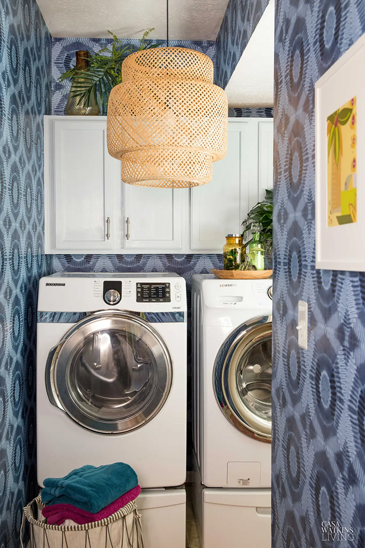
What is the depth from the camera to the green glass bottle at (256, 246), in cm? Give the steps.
Opposite edges: (256, 222), (257, 270)
True span parallel to the image plane ≈ 25.1 cm
Apparent span = sqrt((257 - 256)^2 + (270 - 222)^2) = 48 px
Focal length ≈ 450 px
Distance from the camera = focal length * true span / apparent span = 450 * 25.1 / 48 = 235.3 cm
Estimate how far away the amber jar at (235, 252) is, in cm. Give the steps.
Opposite edges: (234, 234), (234, 270)
True span parallel to the image plane ≈ 19.1 cm
Apparent span = 270 - 234 = 36 px
Distance from the camera = focal length * true span / apparent span = 450 * 19.1 / 36 = 238.8 cm
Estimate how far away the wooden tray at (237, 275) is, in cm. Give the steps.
Opposite edges: (212, 273), (272, 274)
True span parallel to the image plane ≈ 30.2 cm
Apparent span = sqrt((272 - 212)^2 + (274 - 273)^2) = 60 px
Distance from the camera = focal length * true span / apparent span = 450 * 30.2 / 60 = 226.5 cm
